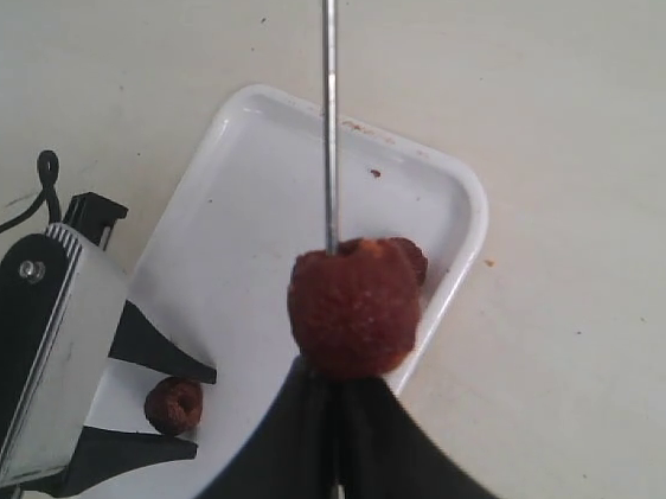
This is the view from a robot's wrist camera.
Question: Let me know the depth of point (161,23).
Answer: 16.9 in

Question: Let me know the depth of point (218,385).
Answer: 11.8 in

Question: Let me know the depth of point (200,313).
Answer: 12.7 in

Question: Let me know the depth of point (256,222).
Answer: 12.4 in

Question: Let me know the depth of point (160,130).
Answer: 15.5 in

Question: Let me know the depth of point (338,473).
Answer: 4.3 in

